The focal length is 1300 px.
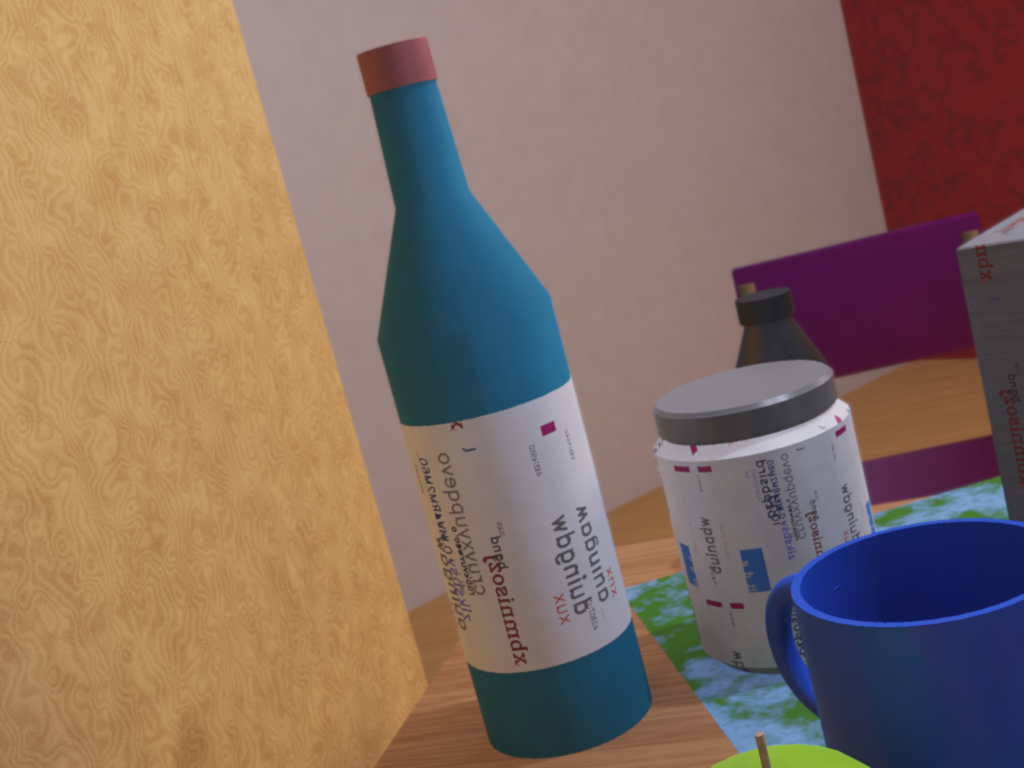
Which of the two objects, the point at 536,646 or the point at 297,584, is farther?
the point at 297,584

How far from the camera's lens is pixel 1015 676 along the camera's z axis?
0.386 meters

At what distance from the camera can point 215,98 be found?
2.438 feet

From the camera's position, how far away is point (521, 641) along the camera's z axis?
540mm

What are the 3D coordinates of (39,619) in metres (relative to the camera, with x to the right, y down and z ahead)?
(-0.188, 0.093, 0.517)

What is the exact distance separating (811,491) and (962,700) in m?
0.170

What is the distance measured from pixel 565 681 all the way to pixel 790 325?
0.810 ft

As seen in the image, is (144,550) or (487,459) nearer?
(487,459)

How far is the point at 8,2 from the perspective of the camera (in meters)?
0.576

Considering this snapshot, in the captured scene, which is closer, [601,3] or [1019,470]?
[1019,470]

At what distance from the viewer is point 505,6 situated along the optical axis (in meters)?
3.792

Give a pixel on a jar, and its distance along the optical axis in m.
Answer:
(756,493), 0.548 m

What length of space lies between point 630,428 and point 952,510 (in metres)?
3.359

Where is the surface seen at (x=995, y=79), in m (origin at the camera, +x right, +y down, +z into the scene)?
(1.596, -1.005, 4.300)

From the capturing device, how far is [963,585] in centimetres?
46.3

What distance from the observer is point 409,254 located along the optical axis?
20.80 inches

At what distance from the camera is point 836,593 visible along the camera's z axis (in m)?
0.460

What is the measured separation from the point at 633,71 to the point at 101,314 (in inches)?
144.03
